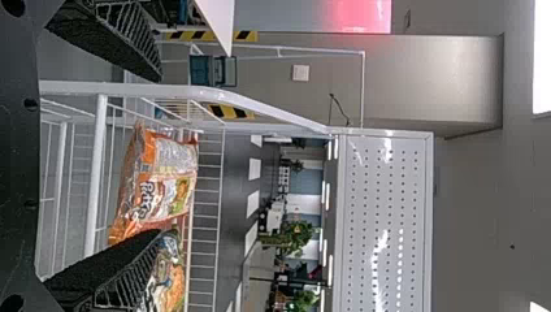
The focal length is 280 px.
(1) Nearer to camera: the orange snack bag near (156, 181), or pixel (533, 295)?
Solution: the orange snack bag near (156, 181)
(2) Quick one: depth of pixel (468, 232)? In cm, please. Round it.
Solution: Approximately 242 cm.
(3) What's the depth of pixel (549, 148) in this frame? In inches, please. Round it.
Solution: Roughly 67 in from the viewpoint.
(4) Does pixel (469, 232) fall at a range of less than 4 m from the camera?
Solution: Yes
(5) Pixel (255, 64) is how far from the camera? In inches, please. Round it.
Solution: Its depth is about 89 in.
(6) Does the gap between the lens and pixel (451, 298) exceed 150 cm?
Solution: Yes
